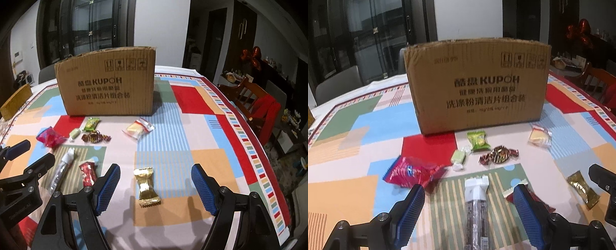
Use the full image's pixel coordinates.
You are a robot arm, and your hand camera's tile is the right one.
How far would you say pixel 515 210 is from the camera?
154 millimetres

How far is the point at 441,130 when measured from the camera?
0.883 feet

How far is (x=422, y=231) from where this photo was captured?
14.2 centimetres

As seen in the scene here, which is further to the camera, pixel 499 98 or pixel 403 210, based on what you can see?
pixel 499 98

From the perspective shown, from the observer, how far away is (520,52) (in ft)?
0.670

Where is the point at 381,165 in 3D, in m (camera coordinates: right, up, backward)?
(-0.134, -0.064, -0.226)

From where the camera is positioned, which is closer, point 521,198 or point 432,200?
point 521,198

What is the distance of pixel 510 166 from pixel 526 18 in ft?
11.198

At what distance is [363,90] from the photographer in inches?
23.53

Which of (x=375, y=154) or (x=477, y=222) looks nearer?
(x=477, y=222)

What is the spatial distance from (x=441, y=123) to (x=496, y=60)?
0.447 feet

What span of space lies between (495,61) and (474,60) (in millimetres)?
32

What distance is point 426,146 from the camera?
0.842 ft

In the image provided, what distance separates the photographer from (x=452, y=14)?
43.34 inches

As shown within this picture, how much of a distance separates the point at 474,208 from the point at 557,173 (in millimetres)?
134

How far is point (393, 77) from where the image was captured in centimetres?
65.6

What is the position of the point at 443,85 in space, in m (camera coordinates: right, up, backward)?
(-0.027, 0.059, -0.223)
